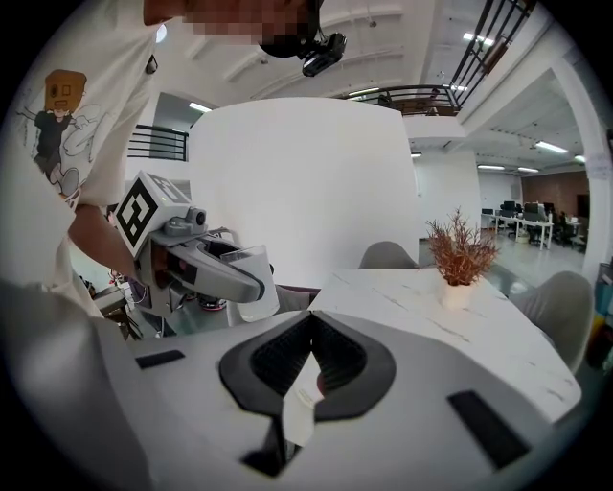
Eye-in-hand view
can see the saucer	No
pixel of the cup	(x=259, y=306)
